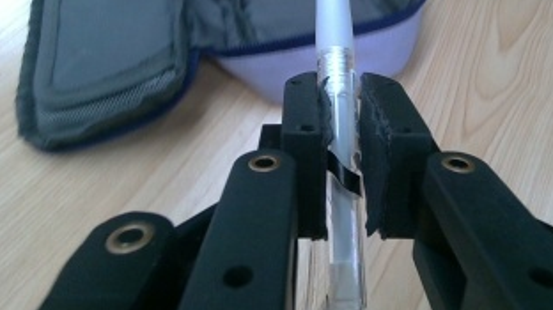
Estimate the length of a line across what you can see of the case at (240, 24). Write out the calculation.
Real span ≈ 23.3 cm
Edge pixels: (31, 24), (419, 24)
Apparent span = 419 - 31 = 388 px
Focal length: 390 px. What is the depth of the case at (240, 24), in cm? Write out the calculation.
Depth = focal length × real span / apparent span = 390 × 23.3 / 388 = 23.4 cm
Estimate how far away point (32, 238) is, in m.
0.181
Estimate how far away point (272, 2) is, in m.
0.251
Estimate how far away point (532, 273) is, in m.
0.051
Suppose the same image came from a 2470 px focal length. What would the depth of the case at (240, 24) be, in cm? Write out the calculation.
Depth = focal length × real span / apparent span = 2470 × 23.3 / 388 = 148.3 cm
